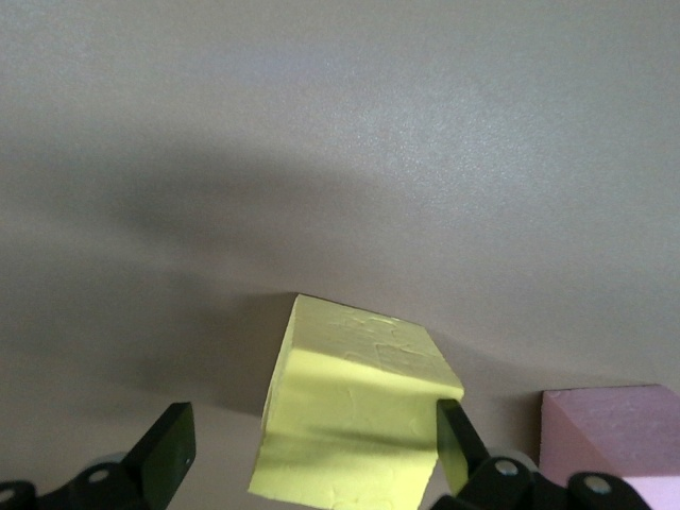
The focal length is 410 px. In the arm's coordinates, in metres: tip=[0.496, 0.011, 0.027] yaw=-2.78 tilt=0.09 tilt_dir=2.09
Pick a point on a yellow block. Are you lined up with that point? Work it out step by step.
Yellow block: at (359, 377)
Where the gripper would land: (315, 406)
Error right in the image ≈ 0.016 m
Error up in the image ≈ 0.025 m
Image right, in the arm's axes = (cos(yaw), sin(yaw)) = (cos(-2.78), sin(-2.78)) = (-0.935, -0.354)
Image up, in the arm's axes = (-sin(yaw), cos(yaw)) = (0.354, -0.935)
Move = error right · image right + error up · image up = 0.016 · (-0.935, -0.354) + 0.025 · (0.354, -0.935) = (-0.006, -0.029) m
Target = tip + move = (0.496, 0.011) + (-0.006, -0.029) = (0.490, -0.018) m
Length of the move = √((-0.006)² + (-0.029)²) = 0.030 m
Lined up (within 0.02 m)? 0.030 ≥ 0.02, so no
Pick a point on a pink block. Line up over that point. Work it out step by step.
Pink block: at (617, 430)
Where the gripper would land: (315, 406)
Error right in the image ≈ 0.126 m
Error up in the image ≈ -0.015 m
Image right, in the arm's axes = (cos(yaw), sin(yaw)) = (cos(-2.78), sin(-2.78)) = (-0.935, -0.354)
Image up, in the arm's axes = (-sin(yaw), cos(yaw)) = (0.354, -0.935)
Move = error right · image right + error up · image up = 0.126 · (-0.935, -0.354) + (-0.015) · (0.354, -0.935) = (-0.123, -0.031) m
Target = tip + move = (0.496, 0.011) + (-0.123, -0.031) = (0.373, -0.020) m
Length of the move = √((-0.123)² + (-0.031)²) = 0.127 m
Lined up before moving (within 0.02 m)? 0.127 ≥ 0.02, so no
